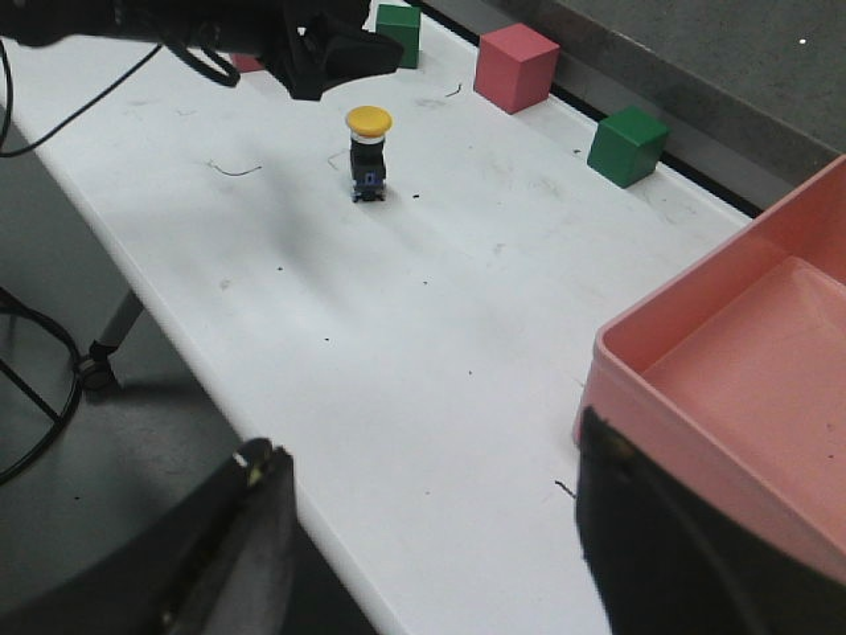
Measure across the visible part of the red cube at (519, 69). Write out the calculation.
Actual span ≈ 8.1 cm
Endpoints: (477, 59), (552, 77)
Apparent span = √((552 − 477)² + (77 − 59)²) = 77 px
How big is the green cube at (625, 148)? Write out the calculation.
Actual span ≈ 6.6 cm
Endpoints: (608, 177), (646, 114)
Apparent span = √((646 − 608)² + (177 − 114)²) = 74 px
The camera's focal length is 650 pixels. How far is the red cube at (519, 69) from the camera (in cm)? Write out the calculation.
Depth = focal length × actual span / apparent span = 650 × 8.1 / 77 = 68.4 cm
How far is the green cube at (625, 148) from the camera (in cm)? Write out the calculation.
Depth = focal length × actual span / apparent span = 650 × 6.6 / 74 = 58.0 cm
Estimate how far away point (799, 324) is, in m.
0.518
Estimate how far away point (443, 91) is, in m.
0.713
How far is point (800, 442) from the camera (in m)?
0.450
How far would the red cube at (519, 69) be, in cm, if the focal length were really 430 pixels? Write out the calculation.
Depth = focal length × actual span / apparent span = 430 × 8.1 / 77 = 45.2 cm
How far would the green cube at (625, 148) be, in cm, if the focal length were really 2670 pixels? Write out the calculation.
Depth = focal length × actual span / apparent span = 2670 × 6.6 / 74 = 238.1 cm
